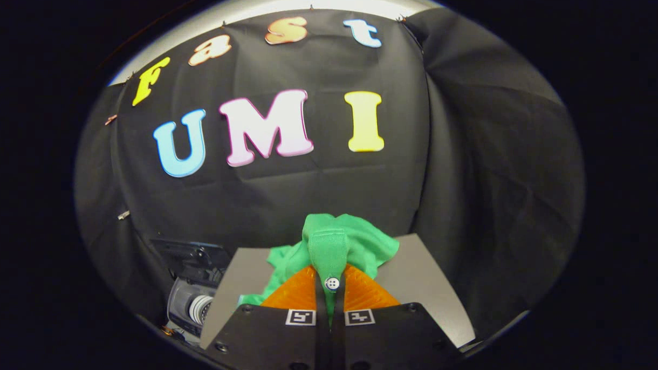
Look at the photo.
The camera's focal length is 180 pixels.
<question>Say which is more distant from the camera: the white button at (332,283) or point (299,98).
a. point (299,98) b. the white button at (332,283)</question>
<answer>a</answer>
